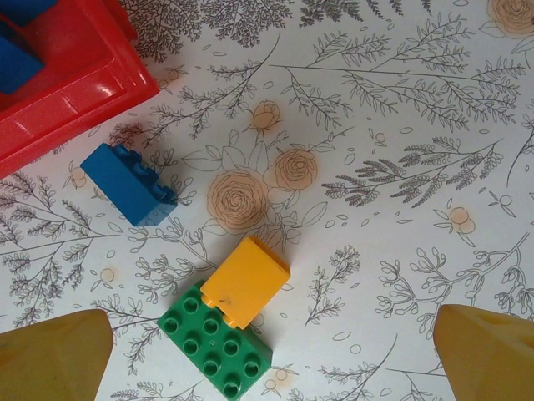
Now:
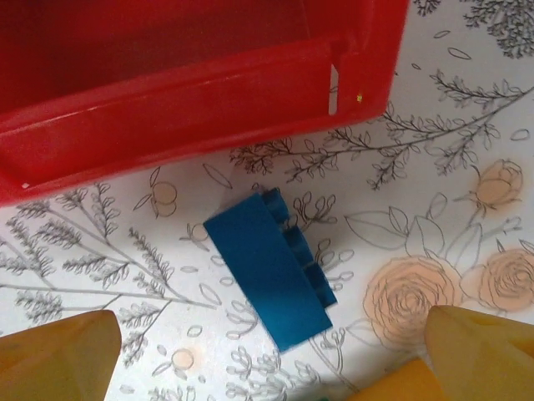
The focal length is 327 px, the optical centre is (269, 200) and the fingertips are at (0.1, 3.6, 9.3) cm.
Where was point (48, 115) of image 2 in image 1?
out of view
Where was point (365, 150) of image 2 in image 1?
[183, 118]
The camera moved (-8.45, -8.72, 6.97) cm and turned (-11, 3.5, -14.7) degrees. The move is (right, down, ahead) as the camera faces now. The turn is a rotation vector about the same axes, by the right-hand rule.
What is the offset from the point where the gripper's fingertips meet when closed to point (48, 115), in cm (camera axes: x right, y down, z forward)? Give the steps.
In image 1: out of view, so can't triangulate
Estimated depth ~ 7.8 cm
Right of the camera = (x - centre x) * depth / focal length = (48 - 269) * 7.8 / 327 = -5.3 cm
Down from the camera = (y - centre y) * depth / focal length = (115 - 200) * 7.8 / 327 = -2.0 cm
Offset = (right, down, depth) - fingertips = (-5.3, -2.0, 7.8) - (0.1, 3.6, 9.3) = (-5.4, -5.6, -1.5) cm
Between the fingers? no
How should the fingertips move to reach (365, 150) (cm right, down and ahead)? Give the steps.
In image 1: (183, 118)
Lens distortion: small
Without the rotation = (183, 118) rotated by (11, -3.5, 14.7) degrees = (188, 21)
Shift in x = 188 - 365 = -177 px
Pixels from centre = 188 - 269 = -81 px
Depth = (focal length * move right - pixels from centre * move ahead) / shift = (327 * (-8.45) - (-81) * 6.97) / (-177) = (-2763.15 - (-564.57)) / (-177) = -2198.58 / (-177) = 12.4 cm
Right of the camera = (x - centre x) * depth / focal length = (365 - 269) * 12.4 / 327 = 3.6 cm
Down from the camera = (y - centre y) * depth / focal length = (150 - 200) * 12.4 / 327 = -1.9 cm
Offset = (right, down, depth) - fingertips = (3.6, -1.9, 12.4) - (0.1, 3.6, 9.3) = (3.5, -5.5, 3.1) cm
Between the fingers? no
